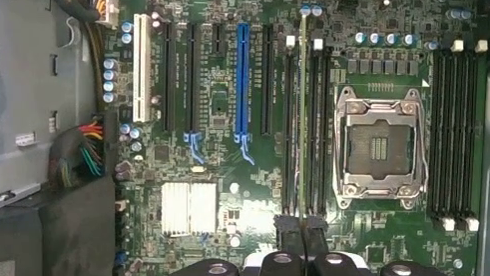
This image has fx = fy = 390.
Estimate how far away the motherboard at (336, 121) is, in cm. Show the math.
True size ≈ 30.6 cm
Endpoints: (120, 127), (482, 118)
Apparent size = √((482 - 120)² + (127 - 118)²) = 362 px
Distance from the camera = focal length × true size / apparent size = 390 × 30.6 / 362 = 33.0 cm
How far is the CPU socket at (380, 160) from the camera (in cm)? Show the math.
True size ≈ 8.3 cm
Endpoints: (380, 100), (380, 198)
Apparent size = 198 - 100 = 98 px
Distance from the camera = focal length × true size / apparent size = 390 × 8.3 / 98 = 33.0 cm
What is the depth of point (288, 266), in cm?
10.4
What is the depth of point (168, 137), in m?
0.331
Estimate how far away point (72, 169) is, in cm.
26.9
